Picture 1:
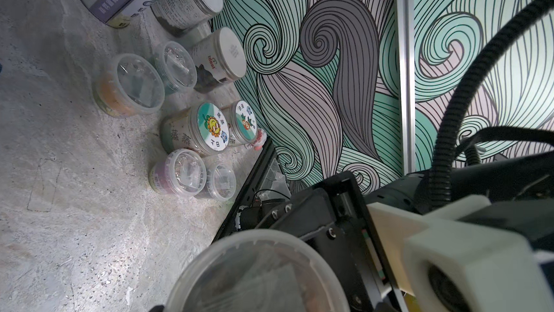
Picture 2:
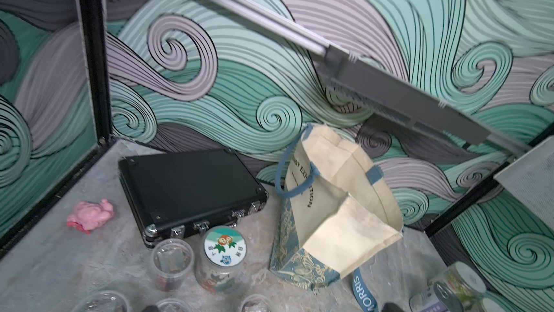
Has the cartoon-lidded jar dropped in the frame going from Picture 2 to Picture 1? no
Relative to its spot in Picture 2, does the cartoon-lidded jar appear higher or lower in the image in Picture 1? higher
